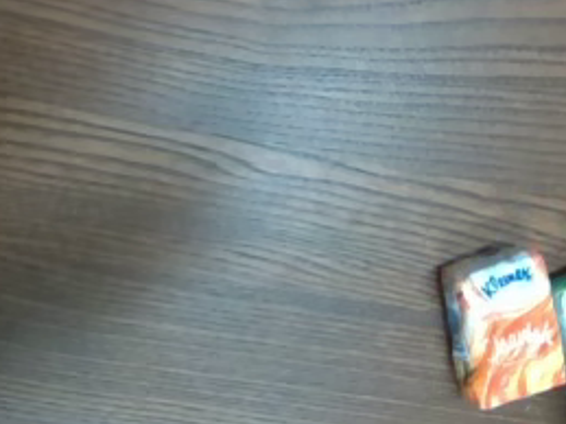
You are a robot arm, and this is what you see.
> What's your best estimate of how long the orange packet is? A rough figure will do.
8 cm
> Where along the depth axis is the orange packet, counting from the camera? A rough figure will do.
36 cm
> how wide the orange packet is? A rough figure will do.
6 cm
